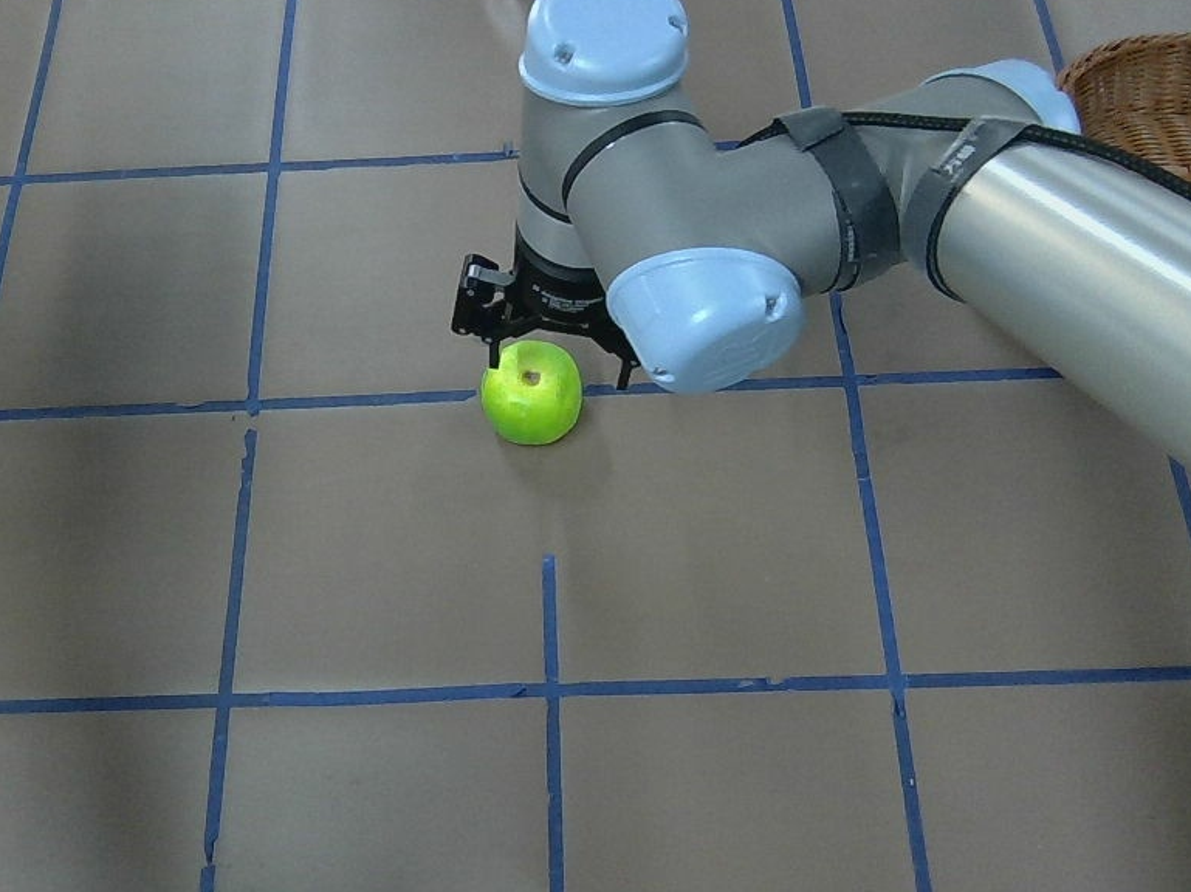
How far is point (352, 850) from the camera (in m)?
0.75
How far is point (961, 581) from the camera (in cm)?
80.1
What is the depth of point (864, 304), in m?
0.90
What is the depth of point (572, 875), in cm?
73.2
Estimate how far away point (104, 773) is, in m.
0.78
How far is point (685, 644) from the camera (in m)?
0.80
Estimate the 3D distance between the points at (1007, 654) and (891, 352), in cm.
25.0
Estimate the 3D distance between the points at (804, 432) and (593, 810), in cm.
33.2
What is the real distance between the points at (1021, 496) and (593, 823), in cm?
40.6
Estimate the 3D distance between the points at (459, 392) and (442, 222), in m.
0.17
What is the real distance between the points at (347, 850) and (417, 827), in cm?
5.0
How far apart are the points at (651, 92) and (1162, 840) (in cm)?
61.4
